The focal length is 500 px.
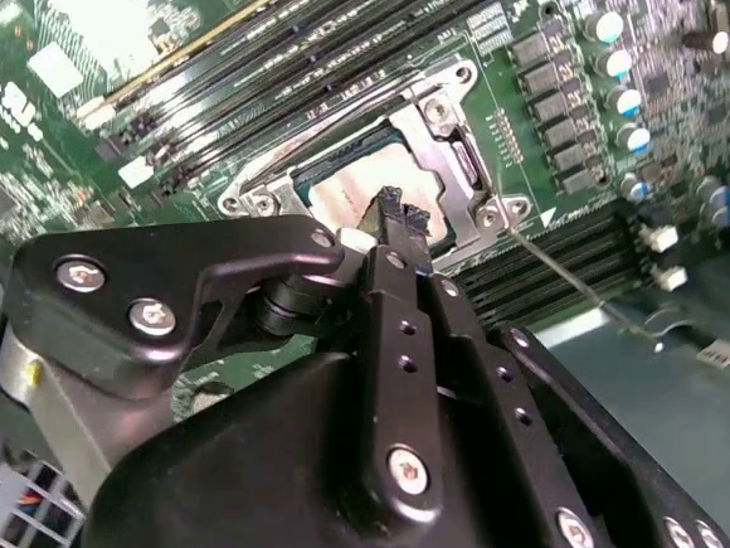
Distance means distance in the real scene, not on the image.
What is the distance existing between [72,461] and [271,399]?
28mm

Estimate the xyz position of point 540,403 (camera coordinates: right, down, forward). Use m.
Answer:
(0.037, 0.027, 0.107)

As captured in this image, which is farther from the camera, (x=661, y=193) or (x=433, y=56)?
(x=661, y=193)

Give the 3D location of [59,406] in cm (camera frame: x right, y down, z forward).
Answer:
(-4.2, 1.8, 6.7)

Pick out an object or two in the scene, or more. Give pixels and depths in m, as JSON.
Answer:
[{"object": "thin metal lever rod", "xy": [554, 266], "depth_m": 0.205}, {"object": "cpu", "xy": [348, 194], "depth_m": 0.176}, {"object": "cover", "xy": [444, 150], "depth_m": 0.171}]

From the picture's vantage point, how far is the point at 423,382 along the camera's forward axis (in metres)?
0.080

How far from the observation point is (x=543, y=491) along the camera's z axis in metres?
0.069

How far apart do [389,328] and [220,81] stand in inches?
4.38

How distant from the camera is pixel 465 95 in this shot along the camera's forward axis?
0.167 metres

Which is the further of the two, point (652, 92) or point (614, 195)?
point (614, 195)

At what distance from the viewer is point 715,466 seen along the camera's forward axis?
0.516 feet

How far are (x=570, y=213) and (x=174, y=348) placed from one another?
169mm

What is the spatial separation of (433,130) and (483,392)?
0.359 ft

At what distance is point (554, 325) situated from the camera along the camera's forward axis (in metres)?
0.224

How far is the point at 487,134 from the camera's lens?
17.6 cm

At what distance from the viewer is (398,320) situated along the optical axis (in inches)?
3.67

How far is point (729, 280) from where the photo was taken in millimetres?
199

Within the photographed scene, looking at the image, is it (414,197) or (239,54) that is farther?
(414,197)
